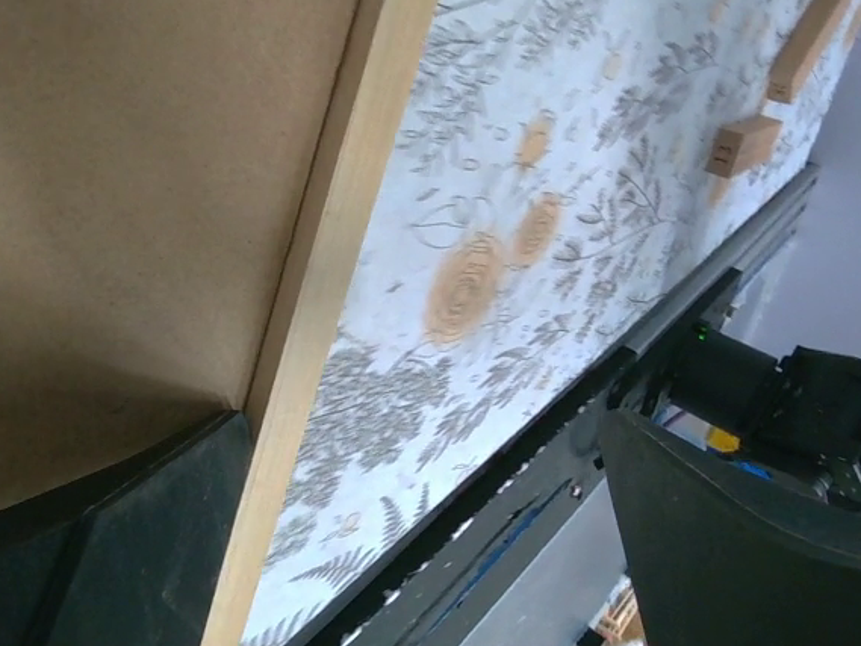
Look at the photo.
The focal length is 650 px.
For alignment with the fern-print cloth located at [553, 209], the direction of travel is right.
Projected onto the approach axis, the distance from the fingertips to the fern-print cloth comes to 11.2cm.
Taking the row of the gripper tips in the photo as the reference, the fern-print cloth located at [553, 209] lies above it.
